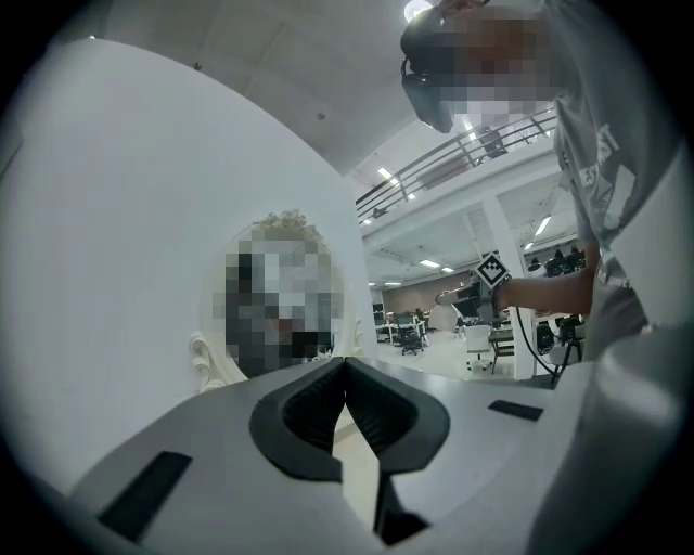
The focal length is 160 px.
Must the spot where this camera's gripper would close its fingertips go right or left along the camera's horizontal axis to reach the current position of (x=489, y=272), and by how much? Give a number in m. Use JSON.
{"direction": "right", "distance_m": 0.322}

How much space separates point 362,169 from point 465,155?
119.41 inches

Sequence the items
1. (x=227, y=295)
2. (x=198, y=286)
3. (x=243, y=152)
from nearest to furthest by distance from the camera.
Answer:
1. (x=198, y=286)
2. (x=227, y=295)
3. (x=243, y=152)

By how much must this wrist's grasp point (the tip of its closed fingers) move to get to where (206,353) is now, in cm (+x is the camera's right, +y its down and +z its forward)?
(-35.3, 13.5, 20.9)

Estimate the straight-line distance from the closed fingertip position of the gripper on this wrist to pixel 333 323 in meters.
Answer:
0.584

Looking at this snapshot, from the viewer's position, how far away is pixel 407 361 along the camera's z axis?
362.1 cm

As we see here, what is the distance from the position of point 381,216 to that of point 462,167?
5.070 feet

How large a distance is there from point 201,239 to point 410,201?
272.6 centimetres

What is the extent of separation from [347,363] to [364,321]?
69.6 centimetres

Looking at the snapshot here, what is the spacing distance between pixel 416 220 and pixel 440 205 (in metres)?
0.429

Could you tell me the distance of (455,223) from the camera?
2455 mm

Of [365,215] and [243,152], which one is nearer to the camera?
[243,152]

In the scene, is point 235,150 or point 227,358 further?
point 235,150

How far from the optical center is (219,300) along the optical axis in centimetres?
37.7

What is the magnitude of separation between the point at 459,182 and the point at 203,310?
2789 millimetres

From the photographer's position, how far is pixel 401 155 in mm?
3638

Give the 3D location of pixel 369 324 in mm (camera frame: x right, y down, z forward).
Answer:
(124, 226, 790)

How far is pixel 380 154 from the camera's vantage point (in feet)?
12.152

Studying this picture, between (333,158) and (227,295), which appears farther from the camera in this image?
(333,158)

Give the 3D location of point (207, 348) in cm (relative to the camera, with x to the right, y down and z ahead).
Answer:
(-34.3, 17.5, 32.5)

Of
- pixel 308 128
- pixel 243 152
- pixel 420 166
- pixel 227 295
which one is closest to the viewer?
pixel 227 295

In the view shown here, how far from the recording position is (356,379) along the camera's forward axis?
3.54 inches

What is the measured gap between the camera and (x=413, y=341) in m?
4.452

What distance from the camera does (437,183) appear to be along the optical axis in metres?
2.249

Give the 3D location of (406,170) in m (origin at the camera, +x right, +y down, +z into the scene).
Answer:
(1.134, -1.990, 2.585)

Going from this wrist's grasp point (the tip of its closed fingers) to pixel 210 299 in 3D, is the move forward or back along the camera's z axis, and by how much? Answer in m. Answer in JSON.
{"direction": "forward", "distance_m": 0.248}

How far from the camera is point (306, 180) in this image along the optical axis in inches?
27.30
